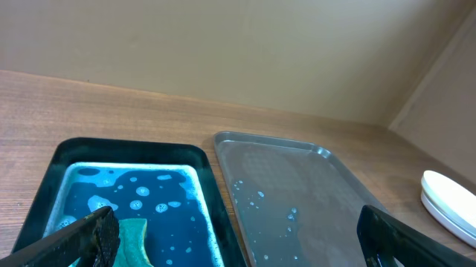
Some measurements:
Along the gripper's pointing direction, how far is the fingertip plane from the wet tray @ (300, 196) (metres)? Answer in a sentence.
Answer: The forward distance from the fingertips along the gripper's pointing direction to the wet tray @ (300, 196) is 0.249 m.
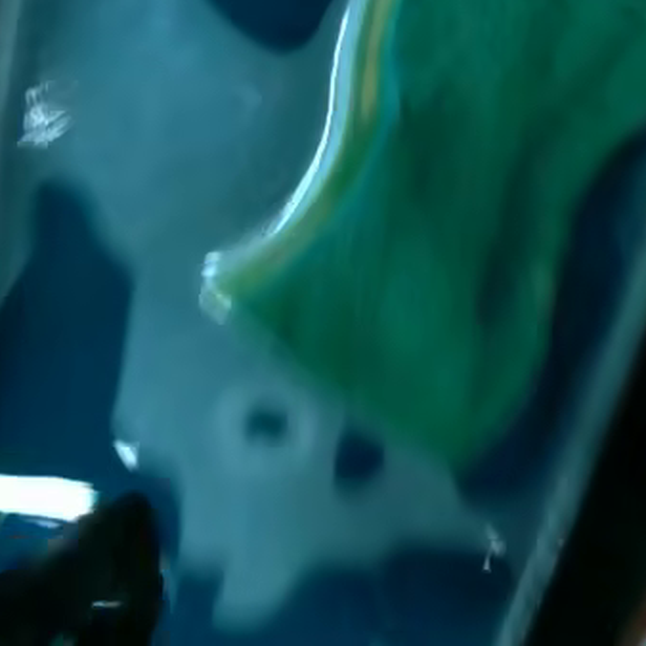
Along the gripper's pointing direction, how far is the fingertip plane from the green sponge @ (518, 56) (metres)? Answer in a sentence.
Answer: The forward distance from the fingertips along the gripper's pointing direction to the green sponge @ (518, 56) is 0.058 m.
